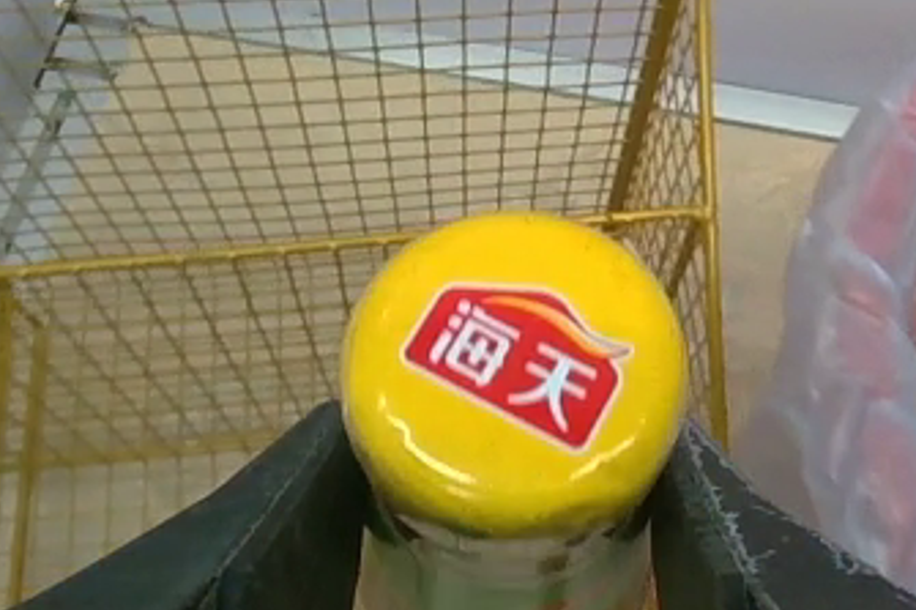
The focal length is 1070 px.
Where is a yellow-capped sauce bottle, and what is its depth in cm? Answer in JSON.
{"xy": [512, 359], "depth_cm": 10.0}
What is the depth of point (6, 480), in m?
0.438
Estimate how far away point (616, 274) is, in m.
0.107
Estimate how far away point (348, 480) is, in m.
0.130
